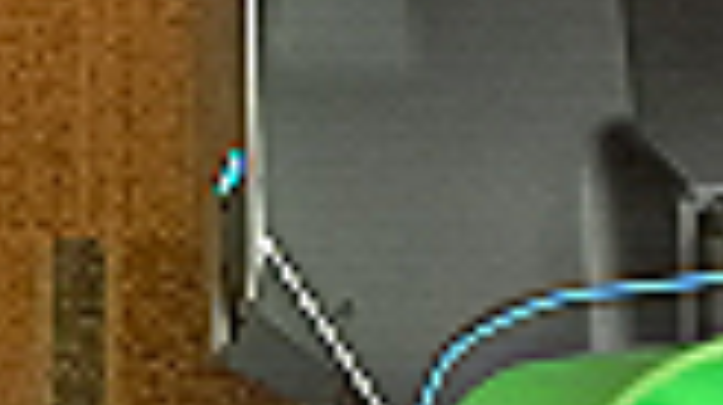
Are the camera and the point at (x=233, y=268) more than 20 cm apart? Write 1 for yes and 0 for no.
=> 1
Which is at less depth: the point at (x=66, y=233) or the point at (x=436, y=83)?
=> The point at (x=436, y=83), I think.
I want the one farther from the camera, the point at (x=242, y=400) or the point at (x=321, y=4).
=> I'd go with the point at (x=242, y=400).
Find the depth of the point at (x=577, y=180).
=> Approximately 45.6 cm.
